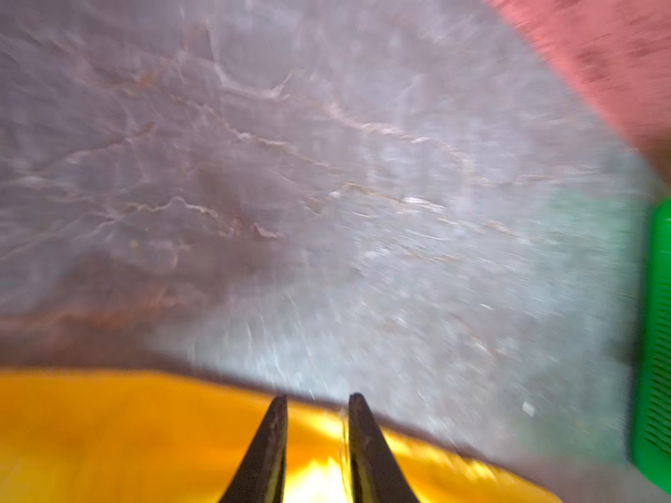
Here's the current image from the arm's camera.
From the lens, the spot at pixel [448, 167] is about 19.8 centimetres away.
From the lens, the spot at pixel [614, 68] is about 29.2 centimetres away.
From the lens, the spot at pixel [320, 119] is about 14.9 centimetres away.
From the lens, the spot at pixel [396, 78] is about 17.6 centimetres away.
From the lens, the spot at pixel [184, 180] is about 11.6 centimetres away.
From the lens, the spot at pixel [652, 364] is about 33.5 centimetres away.
